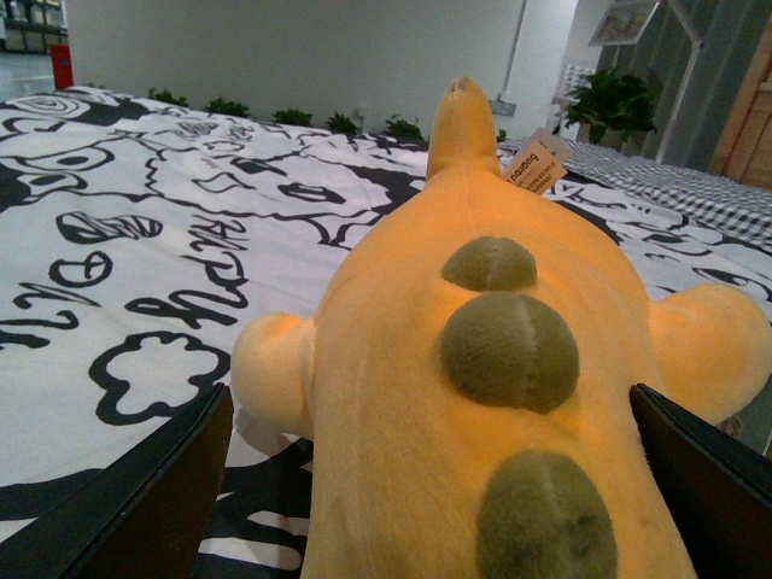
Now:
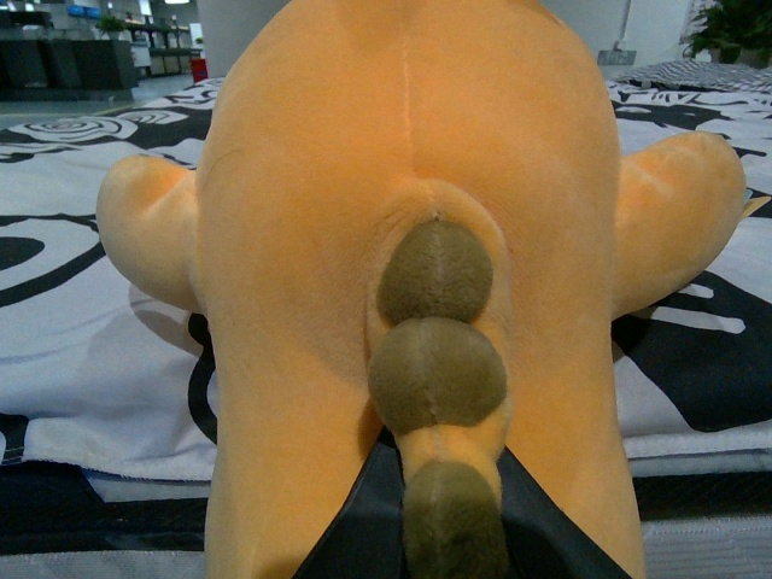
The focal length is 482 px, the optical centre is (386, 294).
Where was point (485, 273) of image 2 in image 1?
moved
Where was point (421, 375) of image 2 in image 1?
moved
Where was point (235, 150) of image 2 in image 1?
moved
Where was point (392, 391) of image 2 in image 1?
moved
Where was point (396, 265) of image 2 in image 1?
moved
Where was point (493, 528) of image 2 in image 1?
on the gripper
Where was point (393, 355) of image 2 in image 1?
moved
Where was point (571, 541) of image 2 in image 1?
on the gripper
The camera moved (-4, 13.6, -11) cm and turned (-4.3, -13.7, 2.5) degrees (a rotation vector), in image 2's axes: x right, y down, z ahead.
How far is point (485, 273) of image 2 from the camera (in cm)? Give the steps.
Match in image 1: it moved, so can't triangulate
Depth ≈ 7.3 cm
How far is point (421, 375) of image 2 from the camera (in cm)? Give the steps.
Match in image 1: it moved, so can't triangulate
Depth ≈ 6.8 cm
